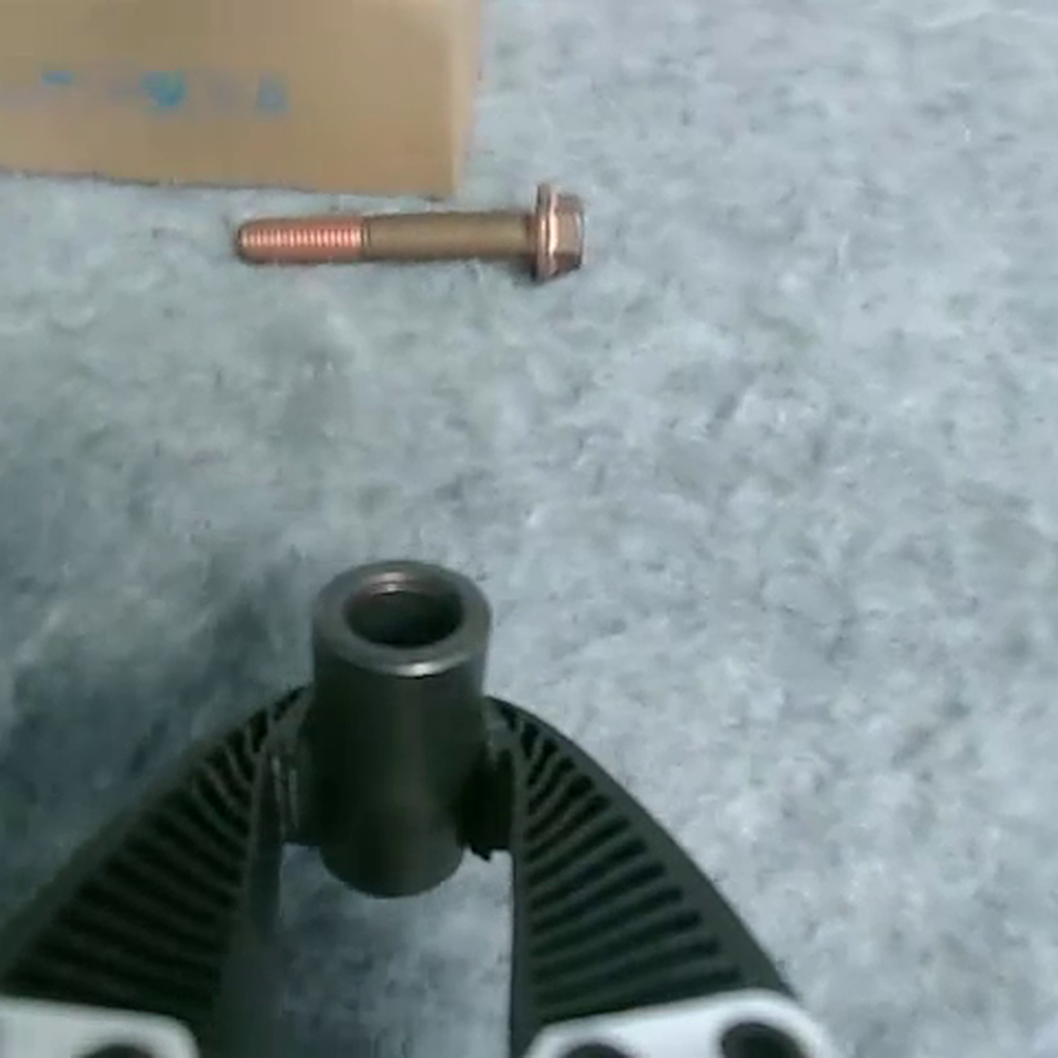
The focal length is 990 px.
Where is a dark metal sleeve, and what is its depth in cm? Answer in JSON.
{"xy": [404, 686], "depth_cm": 10.5}
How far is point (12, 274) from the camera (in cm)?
22.1
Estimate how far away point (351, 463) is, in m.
0.20
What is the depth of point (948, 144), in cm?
23.1
